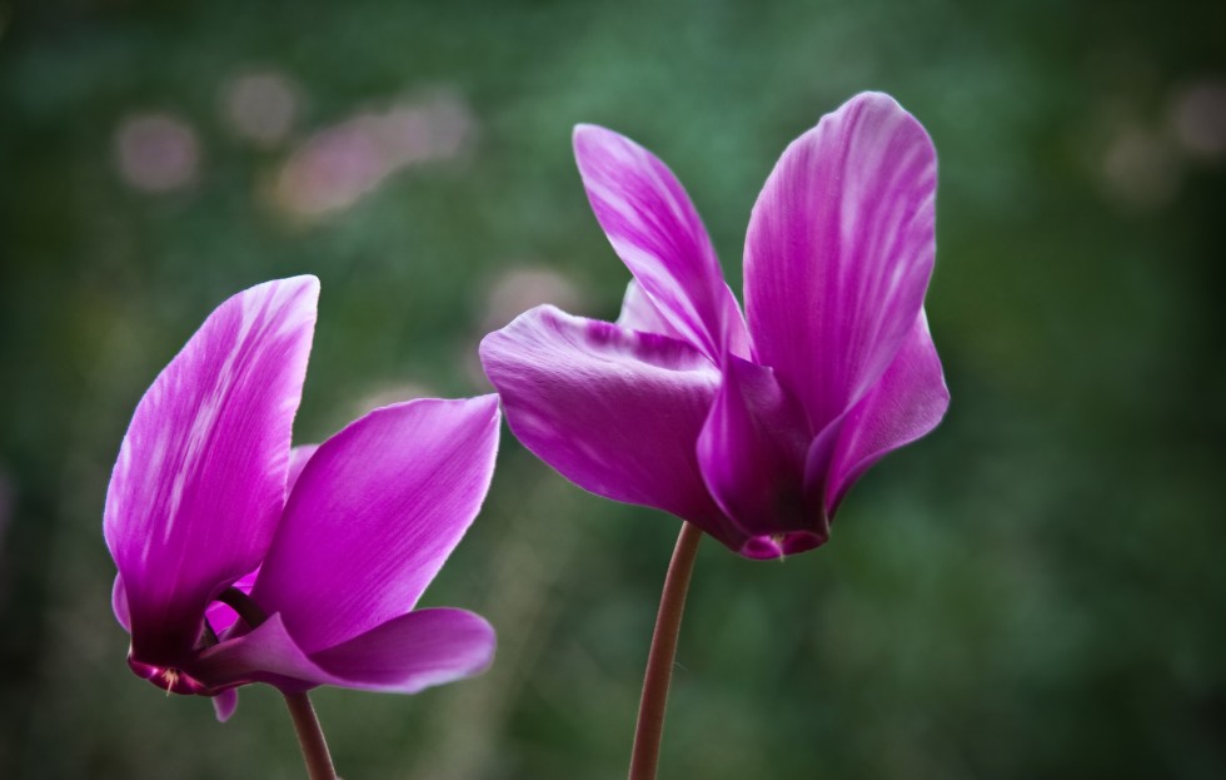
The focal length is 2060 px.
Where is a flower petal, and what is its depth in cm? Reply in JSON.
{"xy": [208, 461], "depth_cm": 12.8}
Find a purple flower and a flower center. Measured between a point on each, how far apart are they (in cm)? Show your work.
Purple flower: pixel (751, 371), depth ≈ 13.3 cm
Flower center: pixel (169, 679), depth ≈ 13.3 cm
Gap across the image ≈ 4.2 cm
Depth gap = 13.3 − 13.3 = 0.0 cm
Total distance = √(gap across the image² + depth gap²) = √(4.2² + 0.0²) = 4.2 cm
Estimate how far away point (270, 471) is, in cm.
12.9
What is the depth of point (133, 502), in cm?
12.9
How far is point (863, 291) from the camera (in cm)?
13.2
